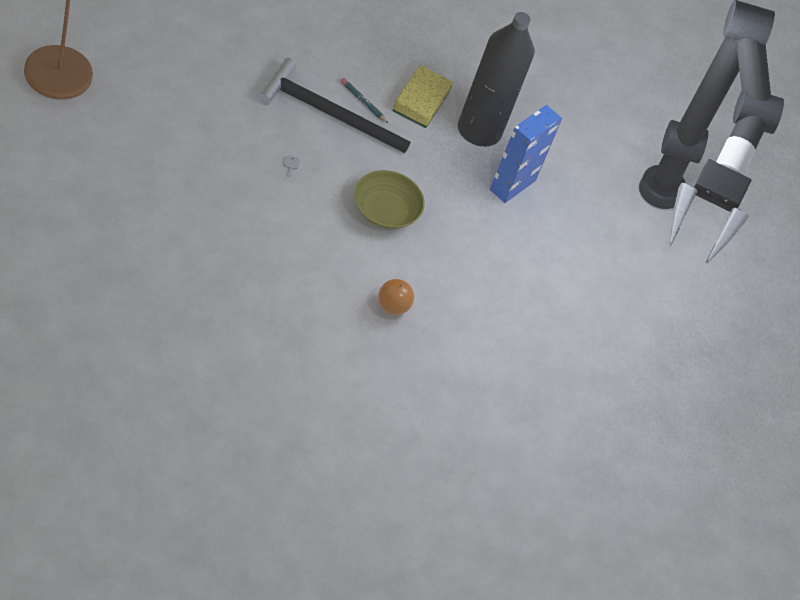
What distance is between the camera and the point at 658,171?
449.7 centimetres

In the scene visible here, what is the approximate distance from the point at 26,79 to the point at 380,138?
25.87 inches

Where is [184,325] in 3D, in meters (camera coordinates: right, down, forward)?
(-0.370, 0.044, 4.132)

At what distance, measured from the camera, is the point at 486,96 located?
4.42 metres

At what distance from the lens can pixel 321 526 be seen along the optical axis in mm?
3955

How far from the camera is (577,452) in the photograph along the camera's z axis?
4.16m

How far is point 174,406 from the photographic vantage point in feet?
13.22

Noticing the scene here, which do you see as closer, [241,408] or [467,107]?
[241,408]

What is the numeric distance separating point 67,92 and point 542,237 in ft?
2.97

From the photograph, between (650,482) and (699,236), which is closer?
(650,482)

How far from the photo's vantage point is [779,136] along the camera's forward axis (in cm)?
471.3

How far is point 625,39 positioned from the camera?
15.671ft

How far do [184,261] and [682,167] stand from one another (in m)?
0.95

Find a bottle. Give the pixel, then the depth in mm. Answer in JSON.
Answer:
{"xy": [497, 83], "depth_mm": 4384}

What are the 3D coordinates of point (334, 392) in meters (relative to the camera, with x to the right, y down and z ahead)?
(-0.112, 0.159, 4.118)

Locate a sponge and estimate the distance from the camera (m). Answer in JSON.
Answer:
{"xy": [422, 96], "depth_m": 4.522}

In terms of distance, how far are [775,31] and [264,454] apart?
1.54 metres

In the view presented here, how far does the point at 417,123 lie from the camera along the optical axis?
451.9 centimetres
